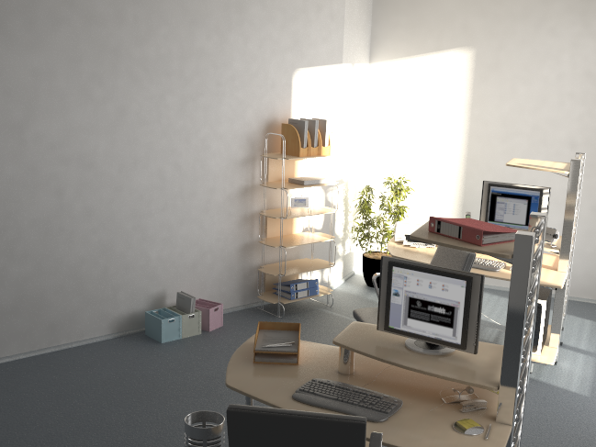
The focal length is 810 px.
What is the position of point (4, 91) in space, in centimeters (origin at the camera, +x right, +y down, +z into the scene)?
(-197, -88, 552)

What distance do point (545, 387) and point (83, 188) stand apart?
11.9 ft

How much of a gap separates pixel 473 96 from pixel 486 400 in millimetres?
4713

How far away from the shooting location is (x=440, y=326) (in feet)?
12.4

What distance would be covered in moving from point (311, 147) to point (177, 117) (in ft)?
3.88

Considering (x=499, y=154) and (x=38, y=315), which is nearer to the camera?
(x=38, y=315)

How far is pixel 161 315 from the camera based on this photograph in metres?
6.52

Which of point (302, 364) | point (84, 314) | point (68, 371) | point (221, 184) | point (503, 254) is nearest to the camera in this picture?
point (503, 254)

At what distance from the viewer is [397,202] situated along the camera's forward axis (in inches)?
311

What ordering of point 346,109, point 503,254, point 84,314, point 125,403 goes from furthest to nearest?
1. point 346,109
2. point 84,314
3. point 125,403
4. point 503,254

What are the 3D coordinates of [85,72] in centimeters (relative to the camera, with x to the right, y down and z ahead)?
(-151, -108, 587)

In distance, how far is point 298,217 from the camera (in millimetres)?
6898

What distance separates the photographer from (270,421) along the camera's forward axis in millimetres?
2787

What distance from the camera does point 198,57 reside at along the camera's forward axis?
6.46 m

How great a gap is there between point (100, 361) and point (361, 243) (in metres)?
2.99

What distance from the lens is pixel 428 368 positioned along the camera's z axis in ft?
11.9

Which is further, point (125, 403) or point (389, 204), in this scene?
point (389, 204)

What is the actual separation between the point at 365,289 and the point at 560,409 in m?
2.86

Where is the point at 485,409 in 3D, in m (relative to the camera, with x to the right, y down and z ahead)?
(0.83, 0.83, 3.59)

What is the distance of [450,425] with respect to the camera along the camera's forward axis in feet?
11.2

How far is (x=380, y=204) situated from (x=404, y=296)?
422cm

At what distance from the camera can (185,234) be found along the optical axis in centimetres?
668

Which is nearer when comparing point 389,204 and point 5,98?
point 5,98
